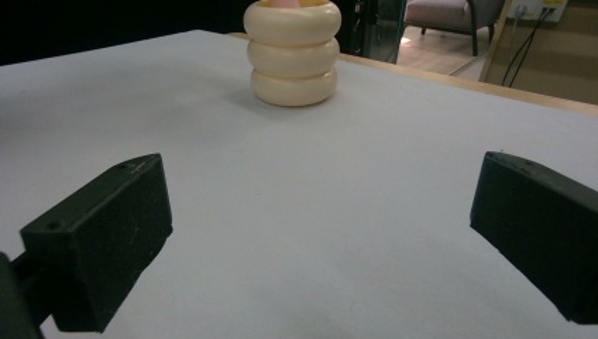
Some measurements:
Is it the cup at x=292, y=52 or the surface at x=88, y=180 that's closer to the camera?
The surface at x=88, y=180, I think.
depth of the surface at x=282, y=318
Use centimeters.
Maybe 14.6 centimetres.
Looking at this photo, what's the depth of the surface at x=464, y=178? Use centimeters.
The surface at x=464, y=178 sits about 23.2 centimetres away.
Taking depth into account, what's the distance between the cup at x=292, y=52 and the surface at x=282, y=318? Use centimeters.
I get 24.5 centimetres.
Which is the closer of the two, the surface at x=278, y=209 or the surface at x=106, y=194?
The surface at x=106, y=194 is nearer.
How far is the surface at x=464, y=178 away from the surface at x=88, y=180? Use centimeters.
It's about 28.9 centimetres.
